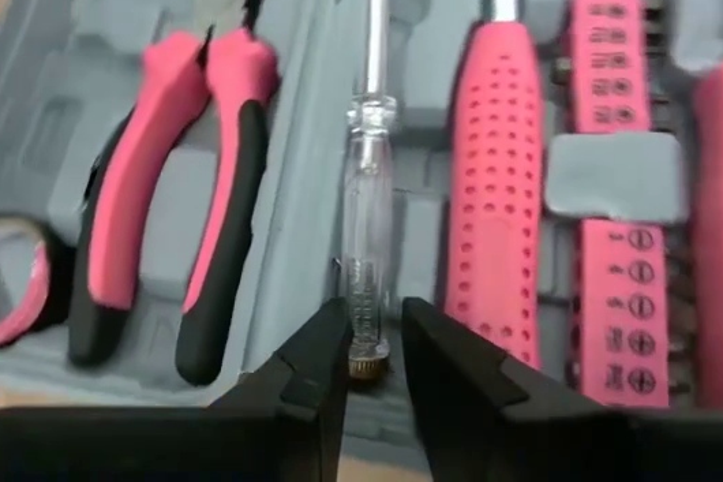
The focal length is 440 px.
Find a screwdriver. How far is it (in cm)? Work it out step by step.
Position in the image: (498, 108)
Opposite edges: (452, 178), (541, 179)
Span in the image = √((541 − 452)² + (179 − 178)²) = 89 px
Physical span ≈ 2.0 cm
Distance = focal length × physical span ÷ span in the image = 440 × 2.0 ÷ 89 = 9.9 cm
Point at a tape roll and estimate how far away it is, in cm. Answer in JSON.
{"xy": [4, 286], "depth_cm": 12.4}
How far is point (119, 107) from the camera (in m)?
0.135
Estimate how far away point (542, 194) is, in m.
0.104
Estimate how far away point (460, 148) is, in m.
0.109
